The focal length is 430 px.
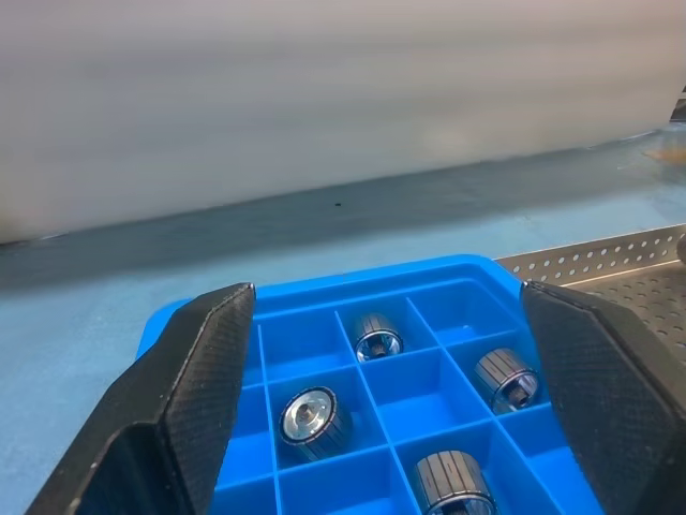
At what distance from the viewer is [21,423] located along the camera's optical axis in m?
0.265

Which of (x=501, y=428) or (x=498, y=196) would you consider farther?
(x=498, y=196)

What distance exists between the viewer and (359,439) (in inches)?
8.88

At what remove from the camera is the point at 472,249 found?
1.442ft

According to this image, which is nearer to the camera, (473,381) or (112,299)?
(473,381)

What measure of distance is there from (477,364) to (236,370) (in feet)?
0.677

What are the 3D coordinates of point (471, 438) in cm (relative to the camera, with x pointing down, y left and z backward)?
(8.5, -6.2, -20.0)

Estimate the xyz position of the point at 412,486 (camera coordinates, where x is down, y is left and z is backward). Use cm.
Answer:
(10.5, -3.3, -19.3)

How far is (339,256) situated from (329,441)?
9.77 inches

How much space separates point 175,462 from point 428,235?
432 millimetres

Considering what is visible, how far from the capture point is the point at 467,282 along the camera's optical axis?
298 millimetres

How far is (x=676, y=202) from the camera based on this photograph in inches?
20.44

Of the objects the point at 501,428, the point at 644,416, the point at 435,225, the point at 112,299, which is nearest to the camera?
the point at 644,416

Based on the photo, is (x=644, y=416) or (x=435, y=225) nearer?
(x=644, y=416)

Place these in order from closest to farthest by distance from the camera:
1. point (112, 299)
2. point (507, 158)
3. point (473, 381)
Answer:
point (473, 381), point (112, 299), point (507, 158)

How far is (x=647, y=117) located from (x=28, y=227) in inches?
37.11

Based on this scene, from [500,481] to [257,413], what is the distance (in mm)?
127

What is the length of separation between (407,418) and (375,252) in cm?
22.8

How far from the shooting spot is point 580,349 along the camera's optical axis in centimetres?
7.8

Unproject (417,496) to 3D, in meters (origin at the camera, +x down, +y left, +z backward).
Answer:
(0.106, -0.034, -0.187)

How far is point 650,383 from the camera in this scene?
6.2 centimetres

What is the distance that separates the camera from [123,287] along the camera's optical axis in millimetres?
419

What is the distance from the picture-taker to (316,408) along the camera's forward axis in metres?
0.222
